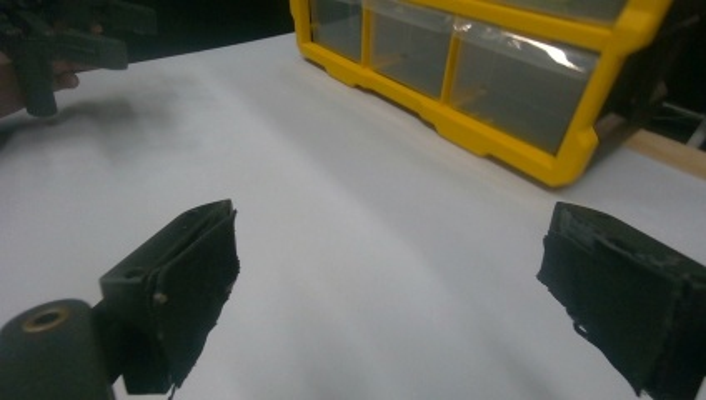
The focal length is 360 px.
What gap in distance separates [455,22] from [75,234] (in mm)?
333

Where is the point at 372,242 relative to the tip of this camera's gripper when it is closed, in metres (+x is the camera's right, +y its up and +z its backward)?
(0.005, -0.023, -0.136)

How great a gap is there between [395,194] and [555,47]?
150 millimetres

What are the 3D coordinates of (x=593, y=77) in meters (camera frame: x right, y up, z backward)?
(0.156, 0.078, -0.232)

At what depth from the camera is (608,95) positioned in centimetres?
23.8

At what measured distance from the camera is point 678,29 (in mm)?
239

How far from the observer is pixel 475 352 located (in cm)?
18.9

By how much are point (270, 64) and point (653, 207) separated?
1.494 ft

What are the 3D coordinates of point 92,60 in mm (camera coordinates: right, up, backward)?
(-207, 110, -286)

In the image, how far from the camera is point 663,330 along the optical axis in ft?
0.21

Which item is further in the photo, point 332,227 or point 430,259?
point 332,227

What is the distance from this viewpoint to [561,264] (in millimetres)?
86

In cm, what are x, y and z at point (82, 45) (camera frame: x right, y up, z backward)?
(-20.9, 11.9, -27.9)

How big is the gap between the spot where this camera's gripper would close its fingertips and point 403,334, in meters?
0.11

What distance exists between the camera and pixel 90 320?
5.7 cm

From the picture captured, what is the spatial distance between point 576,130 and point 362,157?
0.548ft

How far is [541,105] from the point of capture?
0.902ft

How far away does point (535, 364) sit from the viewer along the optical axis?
184 mm

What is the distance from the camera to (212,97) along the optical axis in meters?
0.42

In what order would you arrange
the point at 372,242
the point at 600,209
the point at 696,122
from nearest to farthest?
the point at 372,242
the point at 600,209
the point at 696,122

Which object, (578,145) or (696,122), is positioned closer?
(578,145)

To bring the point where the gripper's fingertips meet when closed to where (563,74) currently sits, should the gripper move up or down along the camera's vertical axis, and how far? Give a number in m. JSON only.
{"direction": "up", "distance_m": 0.093}

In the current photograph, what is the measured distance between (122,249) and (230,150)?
12.9cm

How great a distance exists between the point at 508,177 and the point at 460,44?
0.12 m

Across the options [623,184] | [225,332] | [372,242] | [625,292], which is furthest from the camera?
[623,184]

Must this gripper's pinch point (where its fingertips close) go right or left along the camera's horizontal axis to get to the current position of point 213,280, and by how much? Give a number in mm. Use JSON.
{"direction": "left", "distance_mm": 40}

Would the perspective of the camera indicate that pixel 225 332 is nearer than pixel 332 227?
Yes
